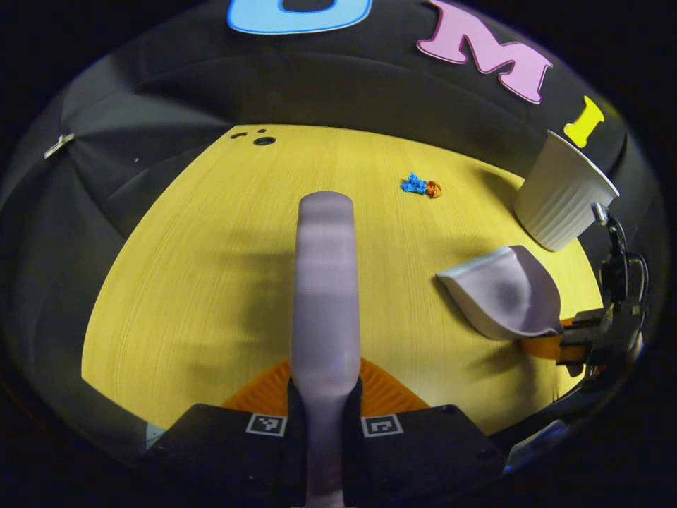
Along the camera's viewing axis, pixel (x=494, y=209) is 41 cm out.
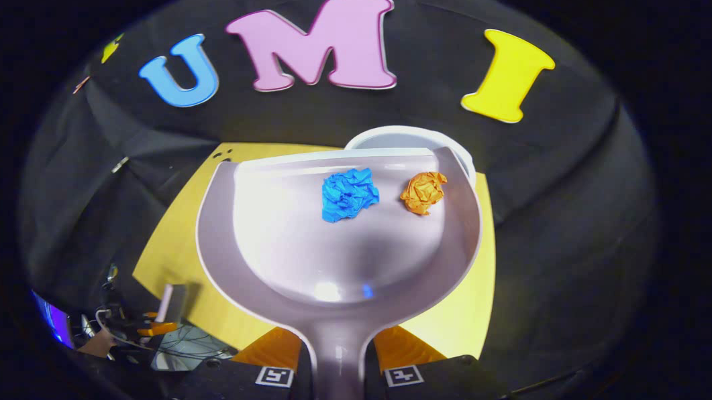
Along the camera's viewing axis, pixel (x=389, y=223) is 17 cm out.
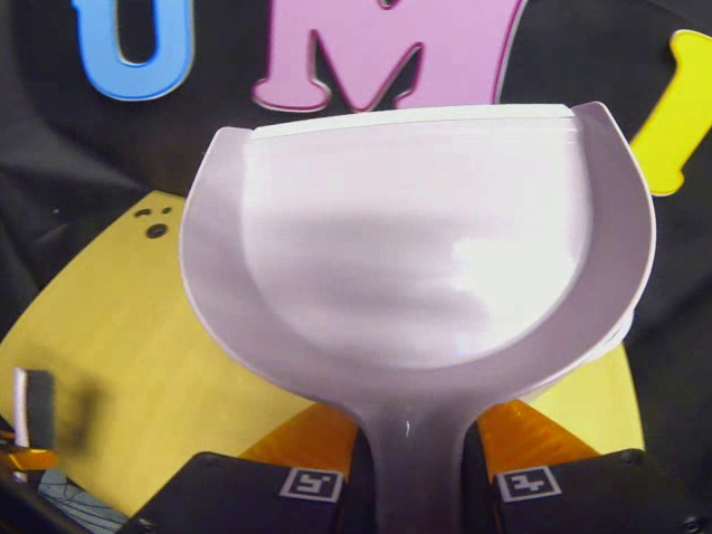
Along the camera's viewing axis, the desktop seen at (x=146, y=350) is 36 cm out.
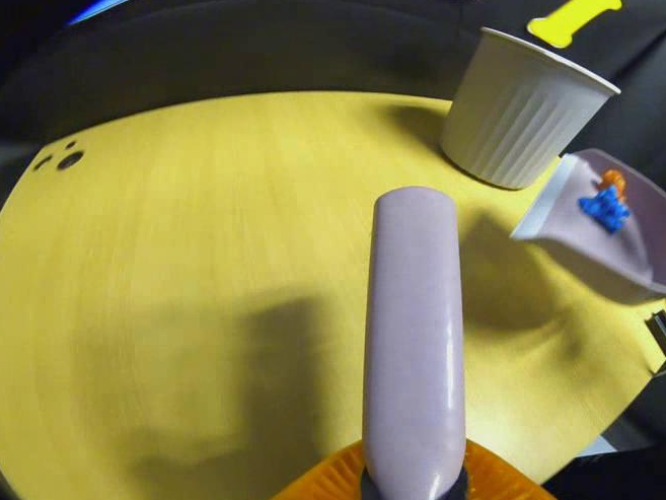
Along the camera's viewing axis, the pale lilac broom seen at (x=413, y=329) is 11 cm out.
